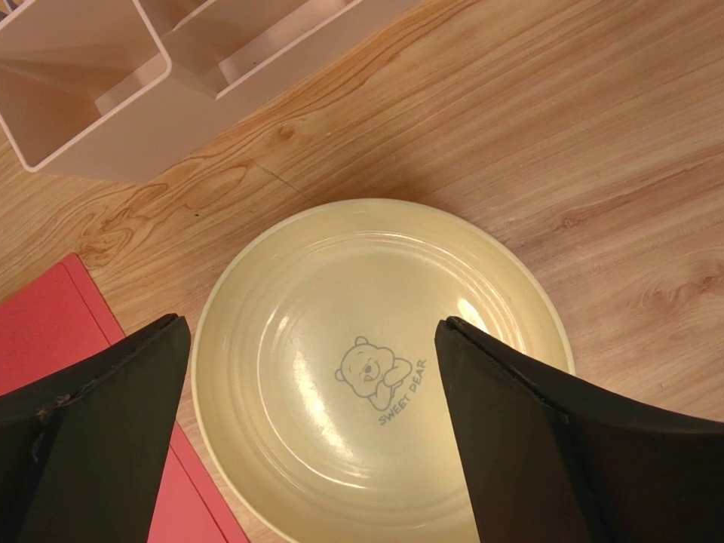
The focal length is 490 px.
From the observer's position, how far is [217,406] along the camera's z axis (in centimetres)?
27.1

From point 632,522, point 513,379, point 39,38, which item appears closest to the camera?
point 632,522

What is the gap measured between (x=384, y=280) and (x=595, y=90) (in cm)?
14.2

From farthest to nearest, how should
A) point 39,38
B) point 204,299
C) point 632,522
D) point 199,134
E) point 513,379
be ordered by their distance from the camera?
point 204,299 → point 199,134 → point 39,38 → point 513,379 → point 632,522

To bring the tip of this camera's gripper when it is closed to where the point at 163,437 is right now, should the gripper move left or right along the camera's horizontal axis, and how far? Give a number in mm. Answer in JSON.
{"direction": "left", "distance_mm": 36}

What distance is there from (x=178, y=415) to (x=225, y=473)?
57 millimetres

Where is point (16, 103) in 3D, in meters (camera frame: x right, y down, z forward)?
(-0.163, -0.080, 0.212)

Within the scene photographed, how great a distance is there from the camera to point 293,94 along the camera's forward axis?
27.1cm

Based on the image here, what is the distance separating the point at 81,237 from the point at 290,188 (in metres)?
0.143

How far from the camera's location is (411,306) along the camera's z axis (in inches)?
10.51

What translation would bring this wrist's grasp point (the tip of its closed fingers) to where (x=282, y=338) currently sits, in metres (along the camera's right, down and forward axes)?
(-0.029, 0.022, 0.127)

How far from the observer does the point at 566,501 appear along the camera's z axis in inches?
3.03

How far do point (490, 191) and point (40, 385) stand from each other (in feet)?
0.751

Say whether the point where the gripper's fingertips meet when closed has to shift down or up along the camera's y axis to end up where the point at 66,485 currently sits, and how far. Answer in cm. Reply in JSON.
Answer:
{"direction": "down", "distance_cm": 1.9}

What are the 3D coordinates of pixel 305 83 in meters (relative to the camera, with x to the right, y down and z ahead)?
(-0.032, -0.105, 0.270)

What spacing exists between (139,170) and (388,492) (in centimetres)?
23.0

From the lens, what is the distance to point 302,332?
0.901 feet

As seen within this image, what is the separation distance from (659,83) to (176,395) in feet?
0.862

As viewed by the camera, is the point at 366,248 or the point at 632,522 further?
the point at 366,248

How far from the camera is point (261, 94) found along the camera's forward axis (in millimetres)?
259

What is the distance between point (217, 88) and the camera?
23.8 centimetres

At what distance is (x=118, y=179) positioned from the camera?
10.17 inches

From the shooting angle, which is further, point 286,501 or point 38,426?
point 286,501

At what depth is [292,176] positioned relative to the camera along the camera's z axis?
27.6cm

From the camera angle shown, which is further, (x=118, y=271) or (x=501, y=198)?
(x=118, y=271)

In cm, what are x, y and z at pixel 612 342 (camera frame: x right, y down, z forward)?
(12.9, 3.6, 26.5)

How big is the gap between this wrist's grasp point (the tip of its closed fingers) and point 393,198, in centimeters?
13.9
